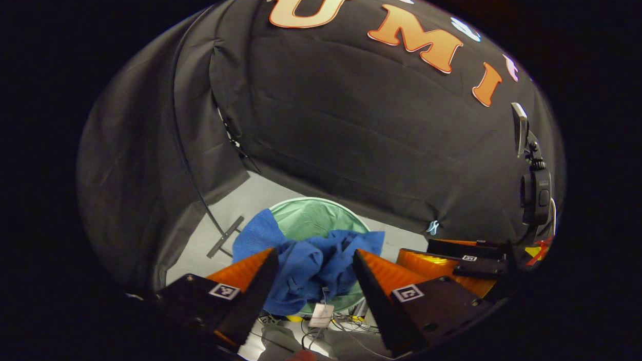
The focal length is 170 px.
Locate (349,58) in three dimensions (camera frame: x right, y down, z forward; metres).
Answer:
(0.104, -0.498, 0.424)

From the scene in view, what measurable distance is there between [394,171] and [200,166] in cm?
97.6

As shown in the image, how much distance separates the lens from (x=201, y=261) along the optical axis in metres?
0.593

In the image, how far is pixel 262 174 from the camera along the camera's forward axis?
0.923 metres

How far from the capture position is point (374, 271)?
0.105 m

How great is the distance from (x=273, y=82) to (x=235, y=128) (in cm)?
33.9

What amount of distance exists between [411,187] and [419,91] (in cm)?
58.2

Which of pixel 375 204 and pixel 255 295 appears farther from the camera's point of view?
pixel 375 204

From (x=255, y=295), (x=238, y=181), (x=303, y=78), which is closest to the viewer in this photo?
(x=255, y=295)

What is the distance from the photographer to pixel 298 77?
1.701 feet

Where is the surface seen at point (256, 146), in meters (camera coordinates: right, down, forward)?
(-0.343, -0.204, 0.814)

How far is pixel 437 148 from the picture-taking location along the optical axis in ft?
2.002

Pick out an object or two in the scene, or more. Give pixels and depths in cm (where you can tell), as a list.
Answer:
- white tag (320,315)
- round green laundry hamper (312,217)
- blue garment (310,266)
- metal bar (225,235): 70.0 cm
- stand (536,184)

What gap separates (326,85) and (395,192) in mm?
715

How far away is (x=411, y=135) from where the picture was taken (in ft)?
1.974

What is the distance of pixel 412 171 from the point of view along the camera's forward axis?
28.97 inches

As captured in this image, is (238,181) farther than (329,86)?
Yes

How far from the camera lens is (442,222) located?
38.18 inches
